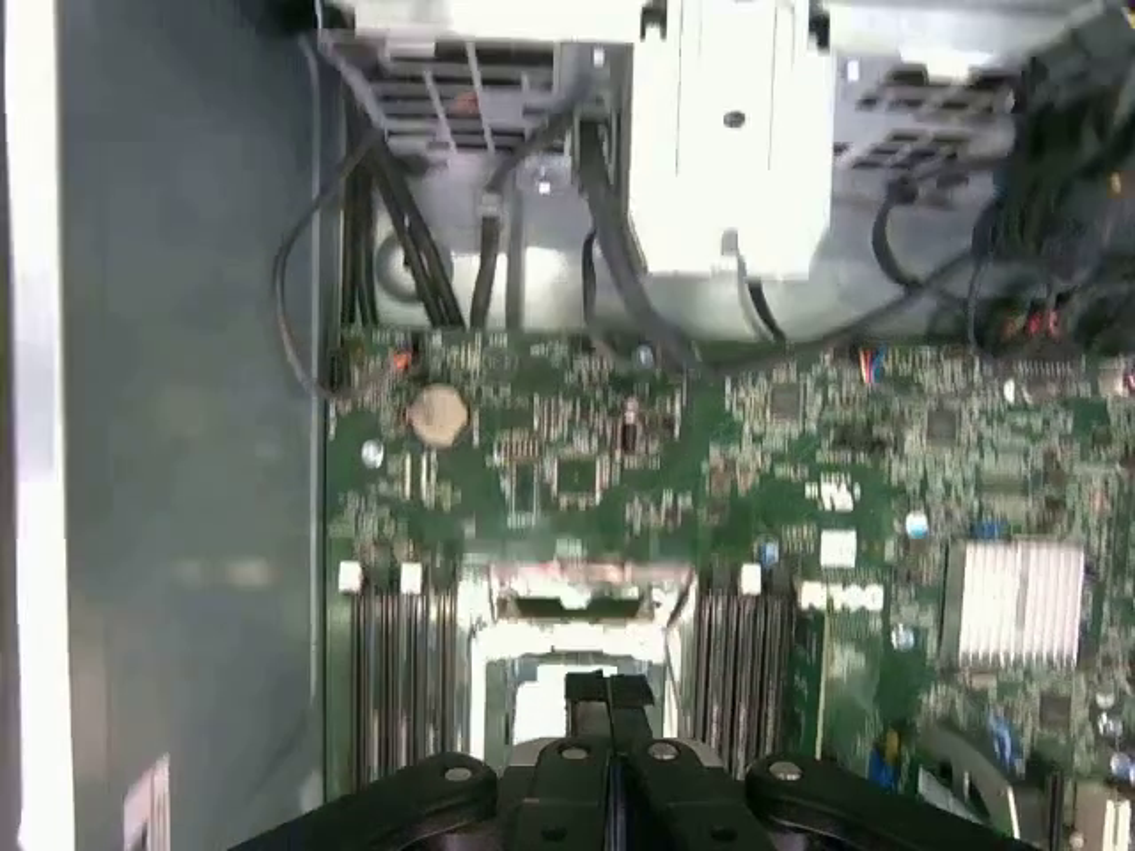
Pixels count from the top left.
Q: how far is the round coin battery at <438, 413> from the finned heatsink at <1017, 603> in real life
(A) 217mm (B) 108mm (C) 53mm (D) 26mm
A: (A) 217mm
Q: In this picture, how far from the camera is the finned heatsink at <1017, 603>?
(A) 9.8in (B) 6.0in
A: (A) 9.8in
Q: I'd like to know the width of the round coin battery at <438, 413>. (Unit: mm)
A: 20mm
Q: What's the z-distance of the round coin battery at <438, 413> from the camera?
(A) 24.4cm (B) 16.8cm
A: (A) 24.4cm
